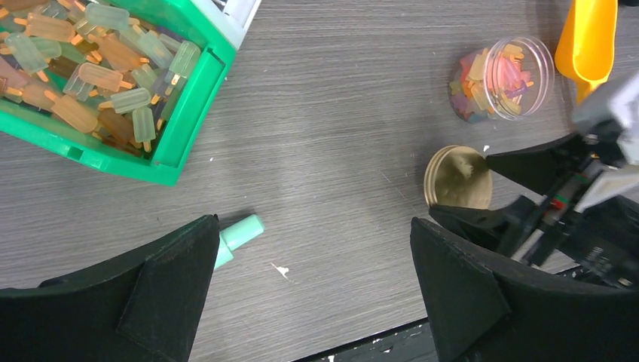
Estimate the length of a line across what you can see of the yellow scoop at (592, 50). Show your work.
Physical span ≈ 6.6 cm
Endpoints: (557, 48), (613, 52)
Apparent span = √((613 - 557)² + (52 - 48)²) = 56 px
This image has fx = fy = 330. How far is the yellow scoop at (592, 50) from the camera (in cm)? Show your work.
Depth = focal length · physical span / apparent span = 330 · 6.6 / 56 = 38.9 cm
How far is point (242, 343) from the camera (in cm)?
31.7
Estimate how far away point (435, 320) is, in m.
0.12
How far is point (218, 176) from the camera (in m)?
0.29
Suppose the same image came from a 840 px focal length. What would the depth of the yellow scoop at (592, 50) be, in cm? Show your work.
Depth = focal length · physical span / apparent span = 840 · 6.6 / 56 = 99.0 cm
